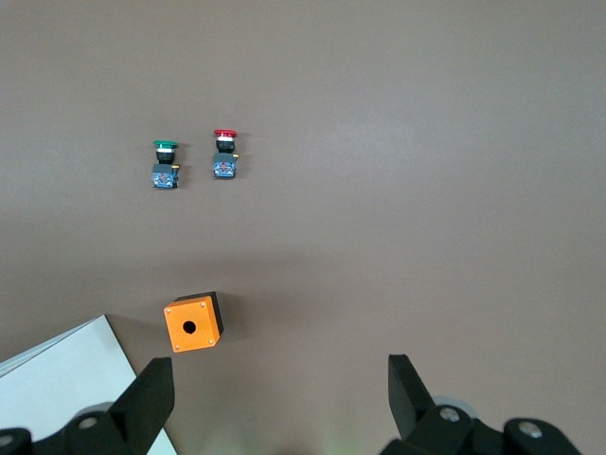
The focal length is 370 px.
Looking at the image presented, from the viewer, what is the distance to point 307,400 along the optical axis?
0.677 metres

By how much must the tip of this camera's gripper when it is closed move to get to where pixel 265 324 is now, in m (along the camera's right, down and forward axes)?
(-0.061, 0.113, 0.499)

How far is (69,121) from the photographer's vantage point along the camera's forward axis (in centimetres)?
63.1

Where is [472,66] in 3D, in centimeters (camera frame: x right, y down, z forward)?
(28.0, -27.0, 60.5)

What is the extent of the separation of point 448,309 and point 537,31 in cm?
48.8

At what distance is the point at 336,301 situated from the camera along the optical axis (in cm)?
65.5

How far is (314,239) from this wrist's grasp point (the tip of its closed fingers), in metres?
0.483

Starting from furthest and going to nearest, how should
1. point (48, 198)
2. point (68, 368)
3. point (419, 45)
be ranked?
point (48, 198), point (419, 45), point (68, 368)

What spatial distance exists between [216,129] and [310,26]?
9.14 inches

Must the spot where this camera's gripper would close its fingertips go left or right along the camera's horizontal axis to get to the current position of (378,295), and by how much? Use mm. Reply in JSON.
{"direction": "right", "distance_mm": 141}

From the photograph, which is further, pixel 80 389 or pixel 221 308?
pixel 221 308

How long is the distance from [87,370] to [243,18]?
61.8cm

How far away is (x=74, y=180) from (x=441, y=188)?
0.643 m

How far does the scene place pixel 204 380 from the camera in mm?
678

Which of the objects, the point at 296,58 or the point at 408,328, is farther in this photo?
the point at 408,328

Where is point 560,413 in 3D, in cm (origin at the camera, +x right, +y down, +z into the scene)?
(46.9, 34.0, 66.8)

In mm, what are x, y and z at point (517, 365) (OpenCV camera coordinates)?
(386, 248, 660)

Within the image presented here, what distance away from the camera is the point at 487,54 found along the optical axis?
1.976 ft

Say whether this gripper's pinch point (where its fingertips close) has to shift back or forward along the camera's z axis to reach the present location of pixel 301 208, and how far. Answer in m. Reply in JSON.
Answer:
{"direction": "forward", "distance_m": 0.475}

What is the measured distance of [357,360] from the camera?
2.185 ft

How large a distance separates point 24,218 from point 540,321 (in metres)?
0.944

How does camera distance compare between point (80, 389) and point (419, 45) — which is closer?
point (80, 389)

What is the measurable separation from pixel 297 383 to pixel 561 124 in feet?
2.111

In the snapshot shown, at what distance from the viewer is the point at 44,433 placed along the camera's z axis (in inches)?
17.80

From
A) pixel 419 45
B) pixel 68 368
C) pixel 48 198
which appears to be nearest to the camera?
pixel 68 368

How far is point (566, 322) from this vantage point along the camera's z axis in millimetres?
649

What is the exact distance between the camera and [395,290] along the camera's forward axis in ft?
2.133
